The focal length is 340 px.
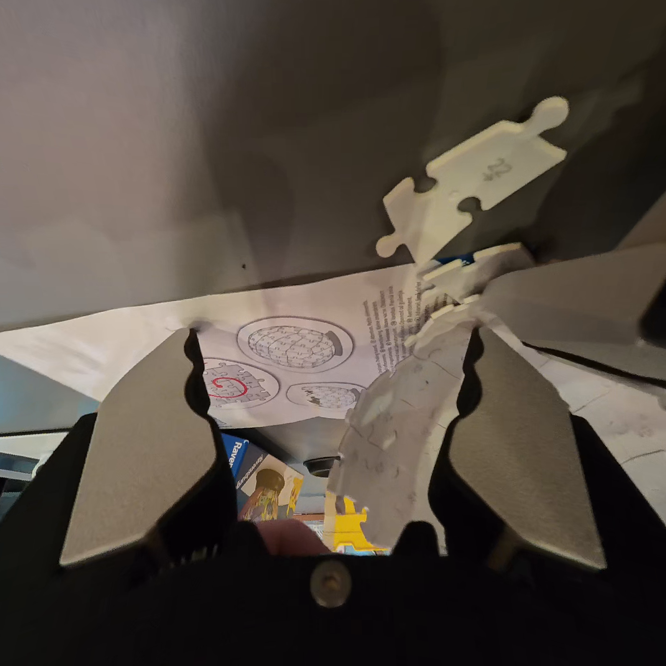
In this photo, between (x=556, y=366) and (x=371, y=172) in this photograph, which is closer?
(x=371, y=172)

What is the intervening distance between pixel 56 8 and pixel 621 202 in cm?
12.1

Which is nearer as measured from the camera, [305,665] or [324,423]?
[305,665]

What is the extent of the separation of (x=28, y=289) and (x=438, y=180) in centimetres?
13.0

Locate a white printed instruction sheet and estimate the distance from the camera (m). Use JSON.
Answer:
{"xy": [105, 338], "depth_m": 0.140}

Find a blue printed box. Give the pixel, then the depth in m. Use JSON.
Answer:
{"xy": [253, 473], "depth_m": 0.266}

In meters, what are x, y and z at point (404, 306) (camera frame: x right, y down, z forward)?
(0.026, -0.009, 0.124)

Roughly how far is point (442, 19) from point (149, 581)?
0.319ft

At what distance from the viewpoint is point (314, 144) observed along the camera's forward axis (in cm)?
7.3

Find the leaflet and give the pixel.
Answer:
(173, 325)

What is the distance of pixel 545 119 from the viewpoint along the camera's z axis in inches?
2.65

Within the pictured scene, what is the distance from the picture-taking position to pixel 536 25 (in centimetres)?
5.7

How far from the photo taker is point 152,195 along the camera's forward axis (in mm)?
83

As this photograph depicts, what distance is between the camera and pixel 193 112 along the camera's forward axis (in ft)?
0.22

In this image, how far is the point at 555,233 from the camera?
3.74 inches

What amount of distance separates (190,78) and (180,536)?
8.4 cm

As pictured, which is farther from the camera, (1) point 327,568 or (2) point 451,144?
(2) point 451,144

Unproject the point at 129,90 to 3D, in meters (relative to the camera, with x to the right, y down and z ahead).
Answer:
(-0.037, -0.044, 0.064)

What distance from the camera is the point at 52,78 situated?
0.06 metres

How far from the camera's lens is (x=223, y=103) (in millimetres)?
66
